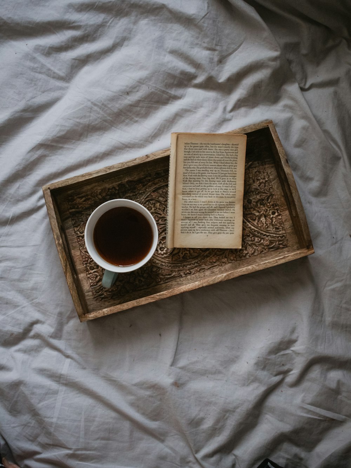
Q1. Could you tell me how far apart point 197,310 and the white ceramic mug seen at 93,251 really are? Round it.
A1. Approx. 19 centimetres.

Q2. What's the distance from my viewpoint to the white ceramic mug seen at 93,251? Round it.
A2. Approx. 64 centimetres.

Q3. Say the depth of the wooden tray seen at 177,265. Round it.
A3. Approx. 68 centimetres.

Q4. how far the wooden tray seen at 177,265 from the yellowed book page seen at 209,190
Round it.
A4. Approx. 12 centimetres.

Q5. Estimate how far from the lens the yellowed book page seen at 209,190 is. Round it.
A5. Approx. 68 centimetres.

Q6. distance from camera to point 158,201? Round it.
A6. Approx. 68 centimetres.

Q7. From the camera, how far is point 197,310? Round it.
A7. Approx. 71 centimetres.

